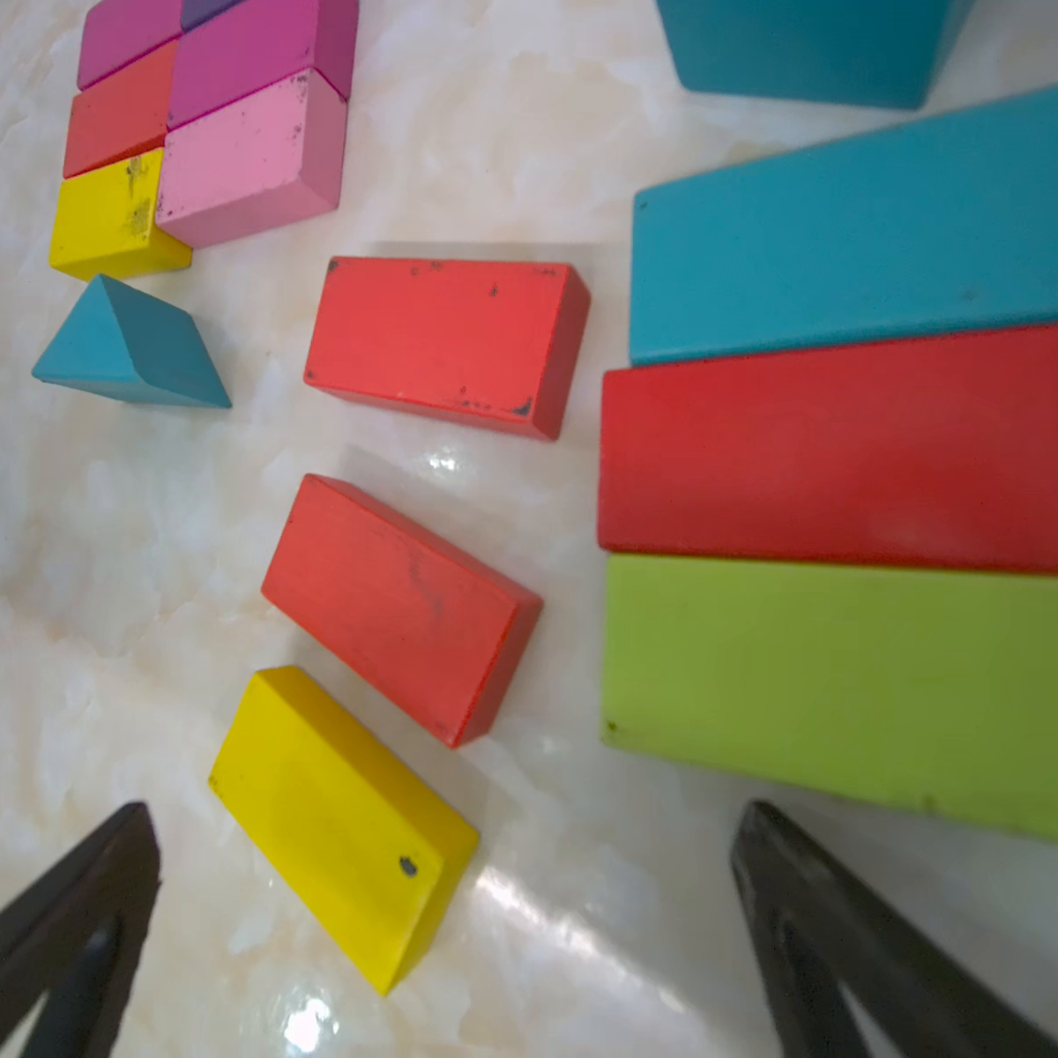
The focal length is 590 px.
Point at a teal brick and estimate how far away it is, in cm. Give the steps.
Pixel: (954, 222)
Endpoints: (870, 133), (885, 338)
Apparent size = sqrt((885 - 870)**2 + (338 - 133)**2) = 206 px
Actual size ~ 2.9 cm
Distance = focal length * actual size / apparent size = 590 * 2.9 / 206 = 8.3 cm
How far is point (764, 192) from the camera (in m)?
0.09
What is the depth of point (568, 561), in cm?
11.9
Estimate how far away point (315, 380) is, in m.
0.14
